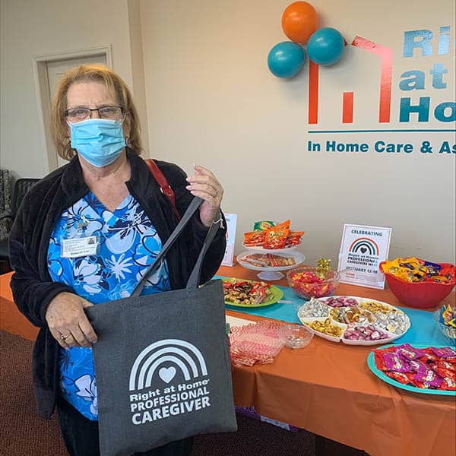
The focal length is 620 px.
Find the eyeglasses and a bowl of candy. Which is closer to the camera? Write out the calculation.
Eyeglasses: at (88, 113), depth ≈ 151.4 cm
Bowl of candy: at (419, 280), depth ≈ 187.0 cm
Compare the depths: 151.4 < 187.0
Closer to the camera: eyeglasses
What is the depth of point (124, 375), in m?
1.358
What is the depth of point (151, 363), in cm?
136.9
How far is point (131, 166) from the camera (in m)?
1.545
